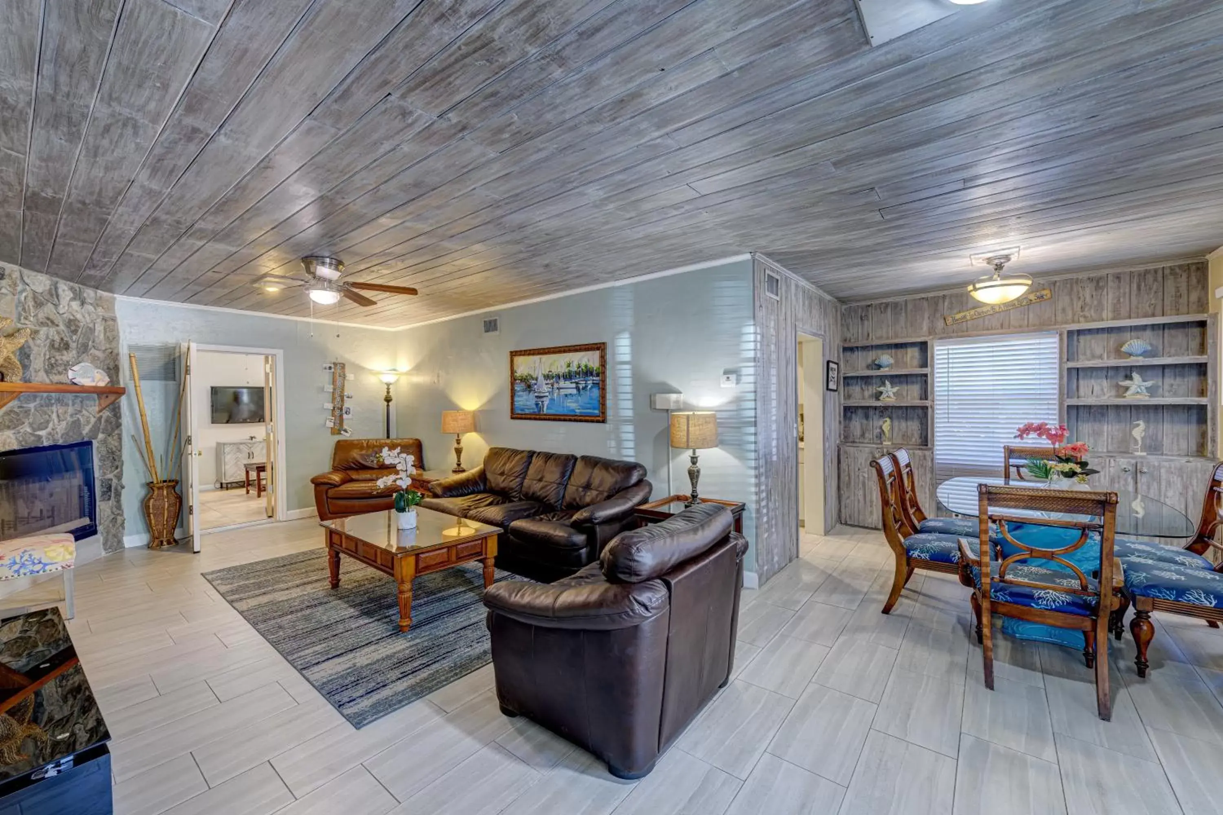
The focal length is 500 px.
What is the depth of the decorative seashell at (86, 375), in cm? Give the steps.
Edges: (67, 374), (108, 376)
Real size ≈ 36.5 cm
Apparent size = √((108 - 67)² + (376 - 374)²) = 41 px
Distance = focal length × real size / apparent size = 500 × 36.5 / 41 = 445.1 cm
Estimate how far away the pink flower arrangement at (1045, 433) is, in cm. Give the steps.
Edges: (1017, 428), (1066, 436)
Real size ≈ 33.3 cm
Apparent size = √((1066 - 1017)² + (436 - 428)²) = 50 px
Distance = focal length × real size / apparent size = 500 × 33.3 / 50 = 333.0 cm
